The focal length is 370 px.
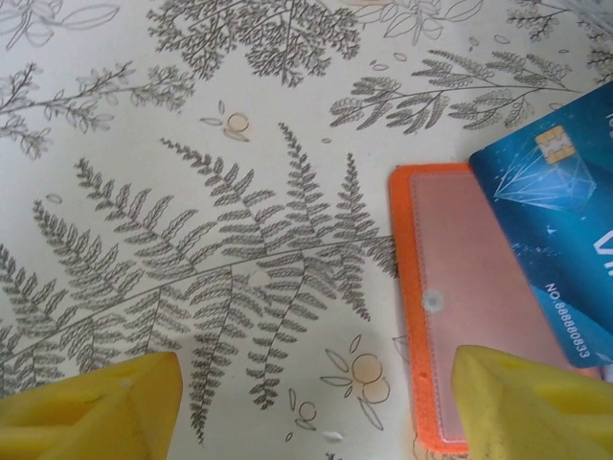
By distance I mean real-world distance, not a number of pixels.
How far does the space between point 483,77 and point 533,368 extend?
4.92 inches

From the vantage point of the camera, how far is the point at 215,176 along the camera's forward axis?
0.440 ft

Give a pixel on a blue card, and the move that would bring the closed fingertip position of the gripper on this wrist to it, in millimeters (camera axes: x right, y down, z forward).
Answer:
(560, 220), offset (85, -38, 34)

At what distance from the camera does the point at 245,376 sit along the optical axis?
12.4 centimetres

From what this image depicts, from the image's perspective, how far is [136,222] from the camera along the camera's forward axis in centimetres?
12.8

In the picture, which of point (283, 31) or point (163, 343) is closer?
point (163, 343)

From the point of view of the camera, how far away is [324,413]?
0.411 feet

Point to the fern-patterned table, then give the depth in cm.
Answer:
[220,144], 13.6 cm

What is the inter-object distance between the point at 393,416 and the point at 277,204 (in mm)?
84

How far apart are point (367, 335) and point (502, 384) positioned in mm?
64

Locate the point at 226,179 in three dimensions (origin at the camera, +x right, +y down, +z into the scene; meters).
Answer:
(-0.030, -0.018, 0.134)

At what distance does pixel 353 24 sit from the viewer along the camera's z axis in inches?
5.98

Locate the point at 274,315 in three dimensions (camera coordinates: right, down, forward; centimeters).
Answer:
(-1.2, 2.9, 12.9)

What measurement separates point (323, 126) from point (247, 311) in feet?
0.242

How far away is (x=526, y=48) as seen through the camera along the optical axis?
0.161m

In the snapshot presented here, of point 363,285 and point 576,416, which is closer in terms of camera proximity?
point 576,416

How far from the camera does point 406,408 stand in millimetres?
129

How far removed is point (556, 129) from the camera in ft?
0.411

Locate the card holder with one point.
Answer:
(460, 278)
